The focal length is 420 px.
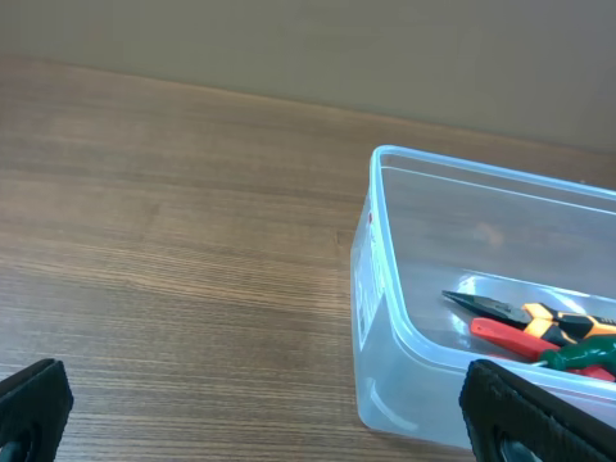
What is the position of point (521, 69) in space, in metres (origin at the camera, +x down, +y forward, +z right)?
(-0.217, 0.587, 0.286)

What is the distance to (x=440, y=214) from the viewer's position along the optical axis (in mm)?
345

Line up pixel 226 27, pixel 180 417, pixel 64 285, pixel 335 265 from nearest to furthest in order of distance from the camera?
pixel 180 417, pixel 64 285, pixel 335 265, pixel 226 27

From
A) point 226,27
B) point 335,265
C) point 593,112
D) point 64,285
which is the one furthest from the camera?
point 593,112

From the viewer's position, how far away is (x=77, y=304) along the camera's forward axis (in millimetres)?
267

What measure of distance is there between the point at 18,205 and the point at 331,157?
32.3 cm

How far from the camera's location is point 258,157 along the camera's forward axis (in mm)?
459

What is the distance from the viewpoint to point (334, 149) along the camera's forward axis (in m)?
0.51

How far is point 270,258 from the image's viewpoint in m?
0.34

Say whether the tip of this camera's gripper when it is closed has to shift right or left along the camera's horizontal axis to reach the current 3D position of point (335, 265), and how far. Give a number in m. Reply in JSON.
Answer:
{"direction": "right", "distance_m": 0.032}

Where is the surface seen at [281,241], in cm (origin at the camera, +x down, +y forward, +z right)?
(0.9, 36.0, -2.4)

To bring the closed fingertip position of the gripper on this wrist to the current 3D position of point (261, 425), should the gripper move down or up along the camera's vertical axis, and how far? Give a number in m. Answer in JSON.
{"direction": "down", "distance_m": 0.077}

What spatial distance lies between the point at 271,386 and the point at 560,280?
0.28 metres

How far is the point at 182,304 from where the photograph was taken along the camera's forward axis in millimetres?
287

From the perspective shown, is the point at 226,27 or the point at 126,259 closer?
the point at 126,259

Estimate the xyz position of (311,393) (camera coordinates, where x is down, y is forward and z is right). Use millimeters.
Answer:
(101, 259, 1)

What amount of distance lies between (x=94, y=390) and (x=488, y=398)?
219mm

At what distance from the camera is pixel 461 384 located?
0.663 feet

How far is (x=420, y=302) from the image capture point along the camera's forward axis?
13.48 inches

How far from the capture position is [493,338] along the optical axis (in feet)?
1.00

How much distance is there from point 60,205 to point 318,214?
0.23 metres

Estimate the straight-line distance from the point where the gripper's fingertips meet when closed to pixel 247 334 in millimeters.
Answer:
192

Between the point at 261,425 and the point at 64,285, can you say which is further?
the point at 64,285

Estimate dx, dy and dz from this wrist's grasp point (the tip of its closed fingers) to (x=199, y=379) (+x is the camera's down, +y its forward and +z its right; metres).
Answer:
(0.056, 0.154, -0.057)

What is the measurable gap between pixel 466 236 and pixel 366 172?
158 mm

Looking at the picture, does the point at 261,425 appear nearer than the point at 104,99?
Yes

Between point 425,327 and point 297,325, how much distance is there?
9.9 cm
